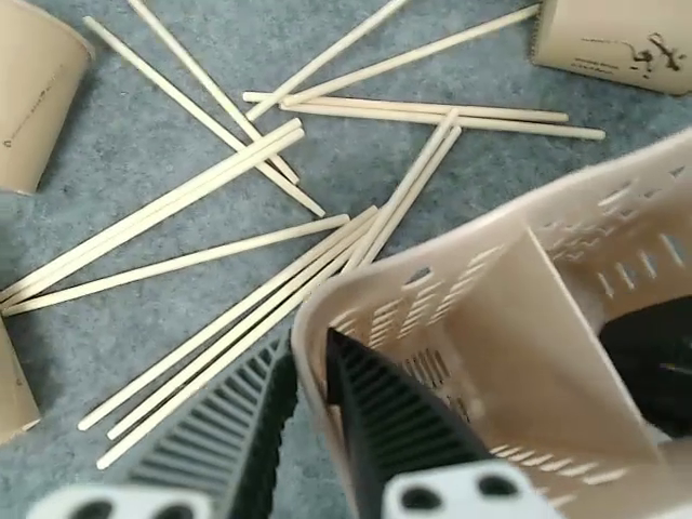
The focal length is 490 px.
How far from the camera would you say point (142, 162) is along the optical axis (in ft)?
0.862

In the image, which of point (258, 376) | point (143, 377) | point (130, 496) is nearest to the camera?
point (130, 496)

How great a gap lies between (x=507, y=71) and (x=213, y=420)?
0.779 feet

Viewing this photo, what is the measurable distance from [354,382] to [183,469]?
0.117 feet

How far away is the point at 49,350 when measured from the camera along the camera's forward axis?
257 millimetres

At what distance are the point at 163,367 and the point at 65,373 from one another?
51mm

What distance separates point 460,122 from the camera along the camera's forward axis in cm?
25.9

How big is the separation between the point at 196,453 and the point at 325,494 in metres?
0.182

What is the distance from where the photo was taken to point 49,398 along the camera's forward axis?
0.255 meters

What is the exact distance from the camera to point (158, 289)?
0.258 m

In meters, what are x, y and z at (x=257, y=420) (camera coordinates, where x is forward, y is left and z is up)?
(0.095, 0.015, -0.032)

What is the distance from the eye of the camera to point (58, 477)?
0.252 meters

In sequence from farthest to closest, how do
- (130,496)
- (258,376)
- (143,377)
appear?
(143,377) > (258,376) > (130,496)

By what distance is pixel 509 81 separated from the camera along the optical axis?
0.846ft

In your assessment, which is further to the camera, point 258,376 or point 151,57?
point 151,57

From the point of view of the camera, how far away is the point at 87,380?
25.6cm

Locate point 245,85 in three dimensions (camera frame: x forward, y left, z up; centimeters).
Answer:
(26.5, 4.8, 9.1)

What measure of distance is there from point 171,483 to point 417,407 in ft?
0.144

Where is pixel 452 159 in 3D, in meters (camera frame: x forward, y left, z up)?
(0.259, -0.062, 0.050)

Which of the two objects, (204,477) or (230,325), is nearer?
(204,477)

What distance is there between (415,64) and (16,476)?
11.73 inches

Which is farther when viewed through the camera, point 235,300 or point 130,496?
point 235,300

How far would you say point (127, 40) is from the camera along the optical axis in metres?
0.267
